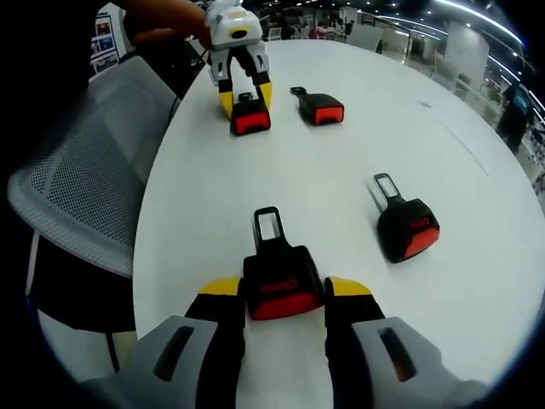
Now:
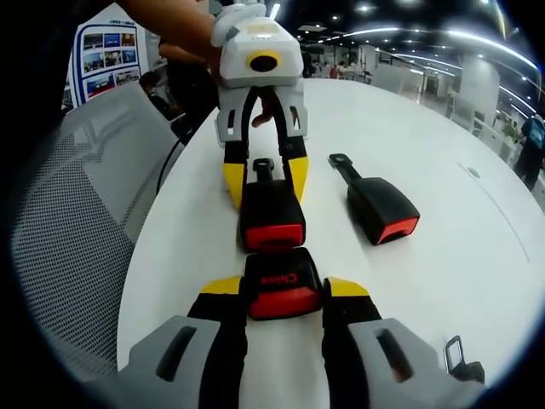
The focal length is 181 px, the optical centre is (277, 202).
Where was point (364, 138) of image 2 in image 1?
[322, 78]
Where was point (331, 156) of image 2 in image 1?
[292, 88]
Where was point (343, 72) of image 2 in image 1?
[323, 32]
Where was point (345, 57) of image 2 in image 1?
[325, 18]
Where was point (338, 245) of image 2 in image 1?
[291, 128]
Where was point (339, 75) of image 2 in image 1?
[318, 35]
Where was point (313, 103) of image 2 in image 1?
[285, 59]
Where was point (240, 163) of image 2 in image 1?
[229, 91]
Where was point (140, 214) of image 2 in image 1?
[152, 147]
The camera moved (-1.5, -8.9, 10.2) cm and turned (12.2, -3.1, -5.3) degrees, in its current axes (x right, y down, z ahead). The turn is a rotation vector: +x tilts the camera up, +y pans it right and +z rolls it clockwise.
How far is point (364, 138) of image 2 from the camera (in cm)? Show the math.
In image 1: (322, 78)
Lens distortion: too large to triangulate
Depth ≈ 31.9 cm
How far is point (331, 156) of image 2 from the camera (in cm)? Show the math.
In image 1: (292, 88)
Lens distortion: too large to triangulate
Depth ≈ 25.7 cm
